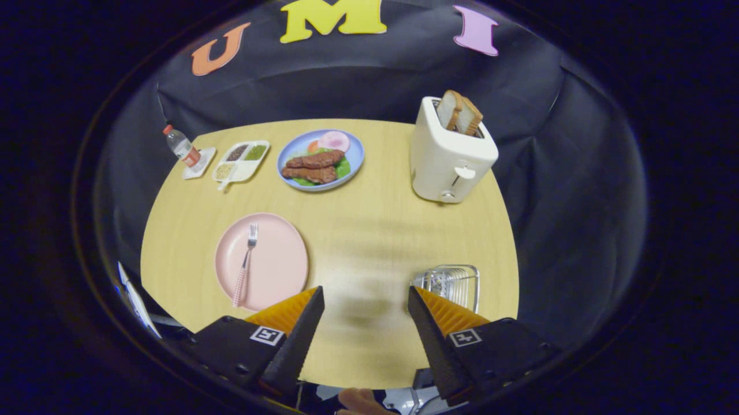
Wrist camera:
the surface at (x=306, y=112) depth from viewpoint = 21.9 inches
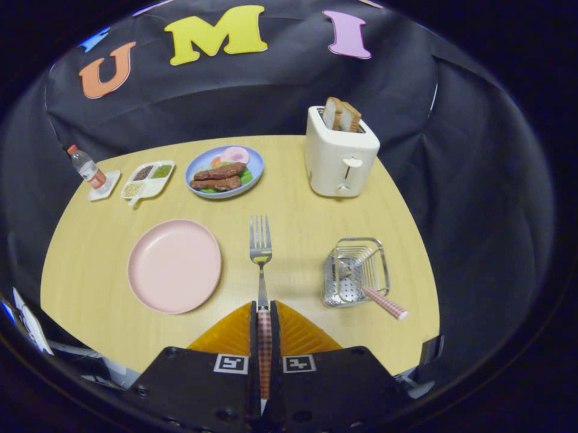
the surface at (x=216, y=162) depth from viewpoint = 19.4 inches
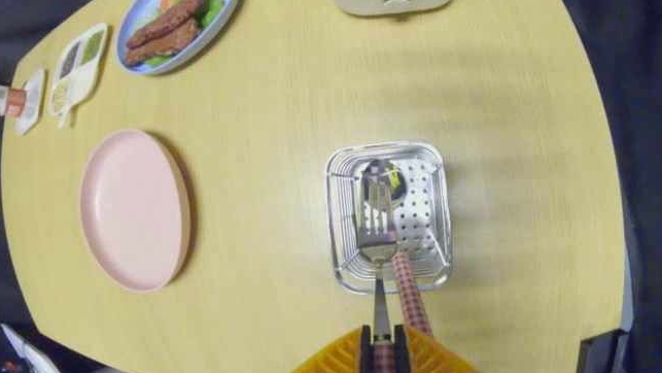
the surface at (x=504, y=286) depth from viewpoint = 10.8 inches
